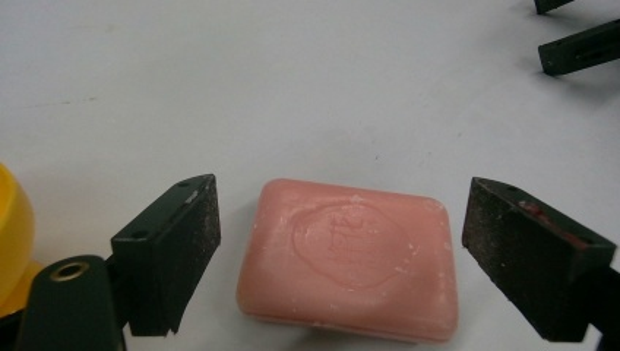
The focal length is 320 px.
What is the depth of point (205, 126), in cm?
17.6
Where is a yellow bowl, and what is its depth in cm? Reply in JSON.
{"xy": [19, 269], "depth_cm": 9.2}
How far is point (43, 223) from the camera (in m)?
0.14
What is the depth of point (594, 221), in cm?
15.7
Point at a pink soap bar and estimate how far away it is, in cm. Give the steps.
Location: (347, 269)
Edge pixels: (248, 247), (454, 274)
Apparent size = √((454 − 248)² + (274 − 247)²) = 208 px
True size ≈ 7.3 cm
Distance from the camera = focal length × true size / apparent size = 320 × 7.3 / 208 = 11.2 cm
